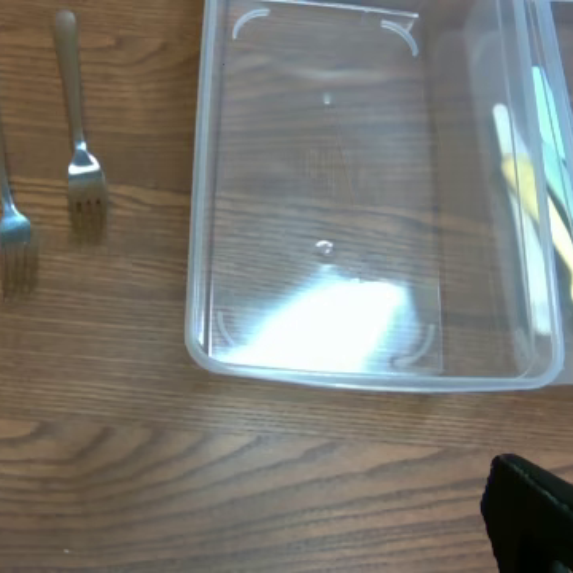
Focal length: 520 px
How far from the tips of my gripper is the metal fork at pixel [86, 182]?
A) 0.166 metres B) 0.295 metres C) 0.525 metres
-> B
Say how the jaws should travel, in their own frame, to arrive at the metal handle at pixel [66, 24].
A) right by 0.127 metres, then down by 0.080 metres, then forward by 0.361 metres B) left by 0.127 metres, then down by 0.080 metres, then forward by 0.361 metres C) right by 0.127 metres, then up by 0.080 metres, then forward by 0.361 metres D) left by 0.127 metres, then up by 0.080 metres, then forward by 0.361 metres
-> D
